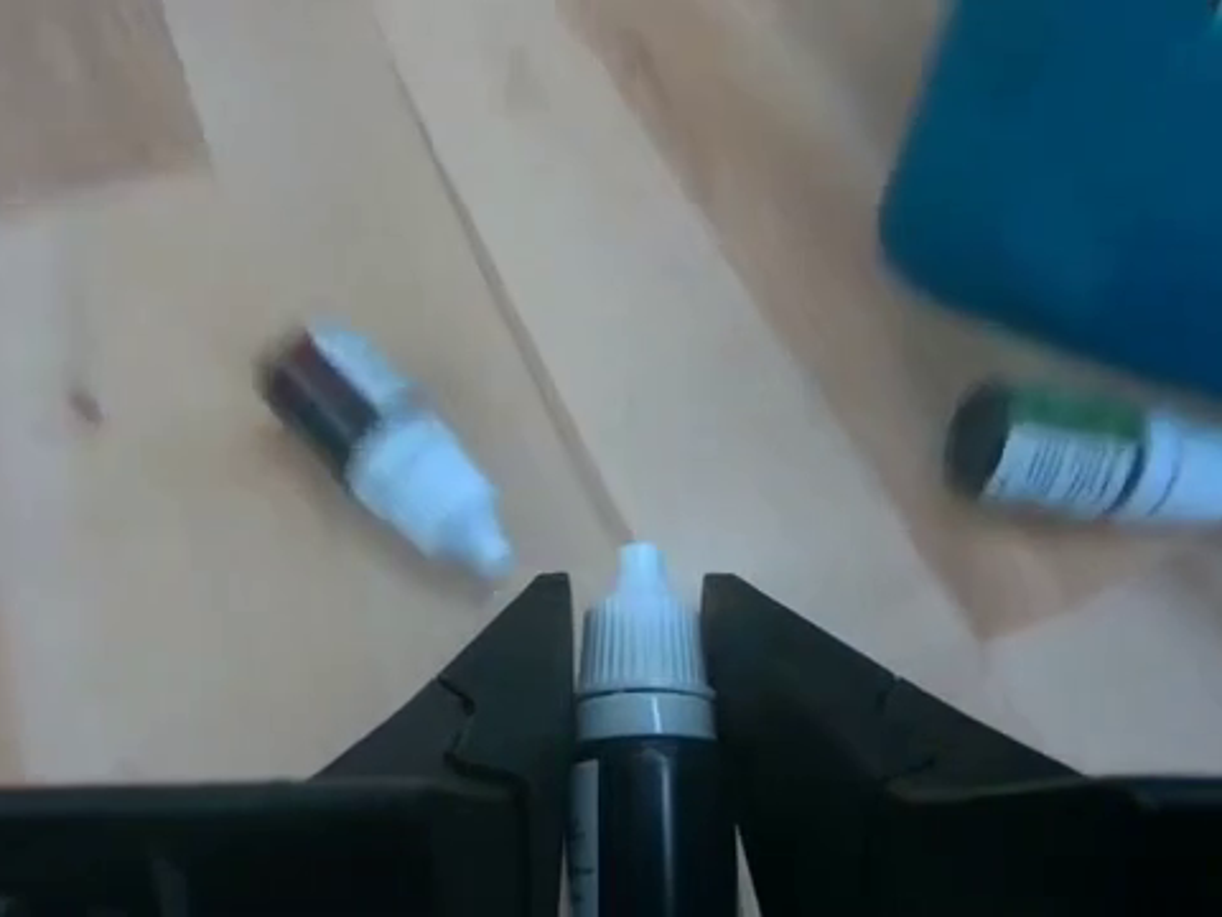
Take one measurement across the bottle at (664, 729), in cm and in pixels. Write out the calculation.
Physical span: about 1.4 cm
Edges: (576, 729), (714, 729)
Span in the image = 714 - 576 = 138 px
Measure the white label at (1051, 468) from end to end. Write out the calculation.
Physical span: about 1.9 cm
Edges: (1002, 459), (1125, 482)
Span in the image = sqrt((1125 - 1002)^2 + (482 - 459)^2) = 125 px
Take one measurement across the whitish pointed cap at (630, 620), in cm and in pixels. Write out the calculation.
Physical span: about 1.3 cm
Edges: (586, 620), (696, 620)
Span in the image = 696 - 586 = 110 px
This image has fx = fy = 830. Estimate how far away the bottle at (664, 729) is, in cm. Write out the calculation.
Distance = focal length * physical span / span in the image = 830 * 1.4 / 138 = 8.4 cm
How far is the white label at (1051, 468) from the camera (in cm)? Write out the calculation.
Distance = focal length * physical span / span in the image = 830 * 1.9 / 125 = 12.6 cm
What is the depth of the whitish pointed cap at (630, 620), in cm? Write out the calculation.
Distance = focal length * physical span / span in the image = 830 * 1.3 / 110 = 9.8 cm
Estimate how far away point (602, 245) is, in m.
0.16
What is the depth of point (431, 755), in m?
0.06
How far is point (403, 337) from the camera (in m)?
0.15
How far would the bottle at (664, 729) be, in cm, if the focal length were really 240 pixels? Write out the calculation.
Distance = focal length * physical span / span in the image = 240 * 1.4 / 138 = 2.4 cm
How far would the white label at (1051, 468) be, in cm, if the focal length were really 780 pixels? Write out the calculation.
Distance = focal length * physical span / span in the image = 780 * 1.9 / 125 = 11.9 cm
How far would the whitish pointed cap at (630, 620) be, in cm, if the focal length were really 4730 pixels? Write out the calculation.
Distance = focal length * physical span / span in the image = 4730 * 1.3 / 110 = 55.9 cm
